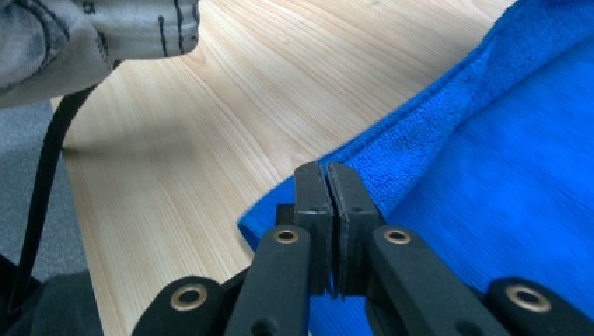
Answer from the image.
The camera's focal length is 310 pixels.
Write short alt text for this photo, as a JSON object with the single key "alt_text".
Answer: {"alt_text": "A black gripper over a blue towel on a light wooden table, with a grey fabric item at the upper left."}
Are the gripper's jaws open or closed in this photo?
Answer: The gripper's jaws are closed, or very nearly so.
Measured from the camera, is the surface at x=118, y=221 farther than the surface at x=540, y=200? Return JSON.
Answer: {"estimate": true}
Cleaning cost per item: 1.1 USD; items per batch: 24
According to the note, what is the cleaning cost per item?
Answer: 1.1 USD
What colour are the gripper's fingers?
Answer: Black
